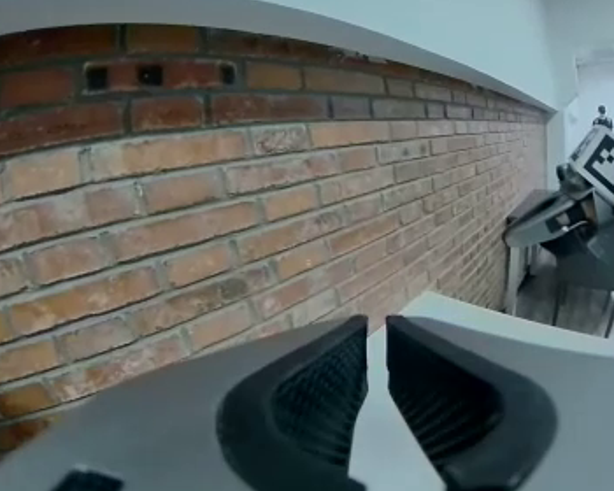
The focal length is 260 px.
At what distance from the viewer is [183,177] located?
0.39m

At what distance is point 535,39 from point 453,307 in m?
1.91

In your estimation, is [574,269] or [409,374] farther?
[574,269]

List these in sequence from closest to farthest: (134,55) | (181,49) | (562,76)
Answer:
(134,55)
(181,49)
(562,76)

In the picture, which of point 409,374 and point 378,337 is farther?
point 378,337

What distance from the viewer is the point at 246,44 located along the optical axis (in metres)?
0.38

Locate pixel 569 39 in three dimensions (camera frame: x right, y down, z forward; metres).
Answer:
(2.437, -1.895, 1.233)

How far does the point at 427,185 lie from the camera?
73.0 cm

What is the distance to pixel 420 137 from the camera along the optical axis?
0.67m

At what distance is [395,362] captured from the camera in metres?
0.10

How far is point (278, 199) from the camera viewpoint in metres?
0.48

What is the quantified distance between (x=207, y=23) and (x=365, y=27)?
244mm

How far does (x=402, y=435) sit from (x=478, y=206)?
3.079 ft

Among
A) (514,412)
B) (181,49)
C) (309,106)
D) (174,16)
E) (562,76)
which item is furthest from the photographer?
(562,76)

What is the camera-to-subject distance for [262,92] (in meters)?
0.42

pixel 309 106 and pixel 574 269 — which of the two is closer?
pixel 309 106

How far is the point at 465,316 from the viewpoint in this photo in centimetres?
65.8

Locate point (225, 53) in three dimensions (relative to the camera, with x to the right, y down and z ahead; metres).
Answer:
(-0.148, -0.303, 0.365)

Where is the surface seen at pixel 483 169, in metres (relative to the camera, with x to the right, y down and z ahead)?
(0.768, -0.317, 0.959)

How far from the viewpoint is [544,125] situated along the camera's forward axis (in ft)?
5.73

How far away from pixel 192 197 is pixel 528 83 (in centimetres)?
160.3

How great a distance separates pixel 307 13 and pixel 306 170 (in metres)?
0.28

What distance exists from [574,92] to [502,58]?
2.08 meters
